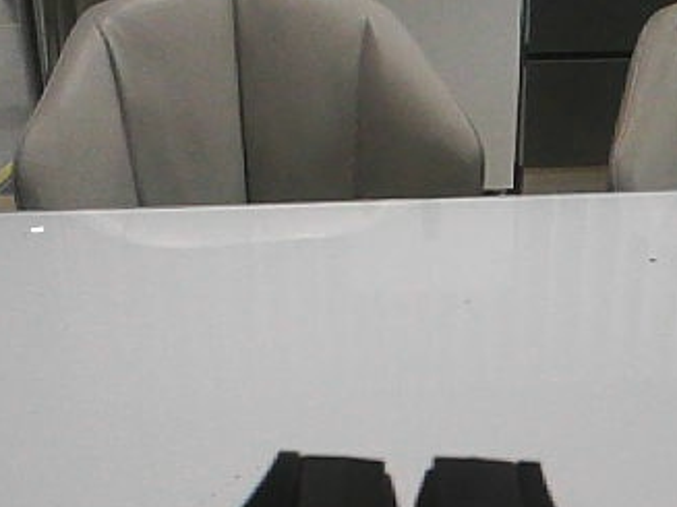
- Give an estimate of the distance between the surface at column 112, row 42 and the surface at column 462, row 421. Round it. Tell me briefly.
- 74 cm
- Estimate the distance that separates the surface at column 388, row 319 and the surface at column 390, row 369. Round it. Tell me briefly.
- Just about 7 cm.
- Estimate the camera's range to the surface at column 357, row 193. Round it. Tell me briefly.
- I'd estimate 116 cm.
